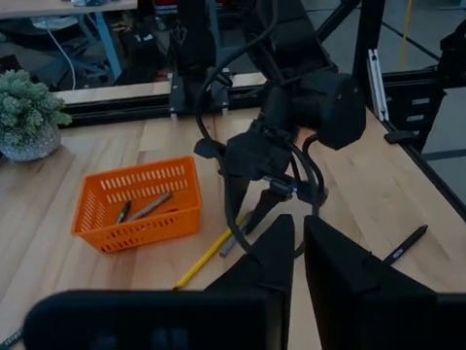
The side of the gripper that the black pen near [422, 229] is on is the right.
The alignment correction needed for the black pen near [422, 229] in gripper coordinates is 191 mm right and 158 mm down.
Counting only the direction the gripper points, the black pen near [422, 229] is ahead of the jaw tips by 282 mm.
